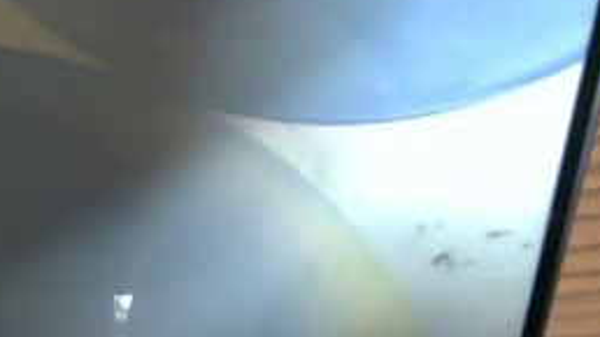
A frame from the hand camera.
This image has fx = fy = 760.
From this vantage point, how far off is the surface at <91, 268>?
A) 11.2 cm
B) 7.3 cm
B)
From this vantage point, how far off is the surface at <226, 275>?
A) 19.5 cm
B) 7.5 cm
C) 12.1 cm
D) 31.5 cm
B)
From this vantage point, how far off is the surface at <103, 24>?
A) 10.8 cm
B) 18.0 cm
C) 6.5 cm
C)
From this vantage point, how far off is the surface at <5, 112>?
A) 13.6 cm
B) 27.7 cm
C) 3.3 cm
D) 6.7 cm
D)
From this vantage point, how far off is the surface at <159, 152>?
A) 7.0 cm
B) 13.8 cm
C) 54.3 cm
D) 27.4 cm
A)
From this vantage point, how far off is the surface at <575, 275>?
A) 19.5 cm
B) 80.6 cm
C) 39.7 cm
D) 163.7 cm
A)
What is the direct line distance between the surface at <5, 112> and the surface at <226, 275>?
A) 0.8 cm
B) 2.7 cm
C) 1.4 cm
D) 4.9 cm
B)
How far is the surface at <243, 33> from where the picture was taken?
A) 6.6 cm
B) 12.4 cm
A)
